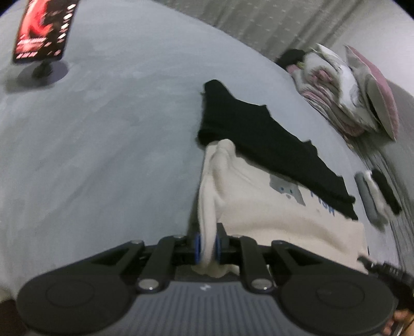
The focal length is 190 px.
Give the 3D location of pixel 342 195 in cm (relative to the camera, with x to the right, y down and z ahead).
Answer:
(27.9, 2.9, 32.4)

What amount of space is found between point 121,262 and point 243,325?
55 mm

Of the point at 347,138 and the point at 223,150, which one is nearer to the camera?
the point at 223,150

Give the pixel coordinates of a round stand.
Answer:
[55, 74]

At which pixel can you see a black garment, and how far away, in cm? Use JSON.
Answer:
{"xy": [258, 139], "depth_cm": 27.5}

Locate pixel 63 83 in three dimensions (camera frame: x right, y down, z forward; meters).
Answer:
(-0.183, -0.125, 0.172)

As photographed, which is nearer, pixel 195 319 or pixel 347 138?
pixel 195 319

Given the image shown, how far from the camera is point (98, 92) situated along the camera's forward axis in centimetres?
19.3

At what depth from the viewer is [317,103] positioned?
895mm

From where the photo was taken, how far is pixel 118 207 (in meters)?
0.14

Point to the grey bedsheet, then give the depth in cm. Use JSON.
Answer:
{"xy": [103, 155], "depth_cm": 15.4}

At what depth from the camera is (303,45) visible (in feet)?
5.72

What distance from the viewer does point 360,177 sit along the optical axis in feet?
1.73

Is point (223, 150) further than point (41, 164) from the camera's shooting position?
Yes

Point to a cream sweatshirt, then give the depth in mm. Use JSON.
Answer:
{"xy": [258, 206], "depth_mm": 187}

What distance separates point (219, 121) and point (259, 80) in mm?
468

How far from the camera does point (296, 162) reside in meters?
0.30

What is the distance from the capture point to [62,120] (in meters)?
0.15

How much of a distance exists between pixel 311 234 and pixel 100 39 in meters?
0.52

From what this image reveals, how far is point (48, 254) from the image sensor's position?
89 millimetres

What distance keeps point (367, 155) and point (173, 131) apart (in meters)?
1.16
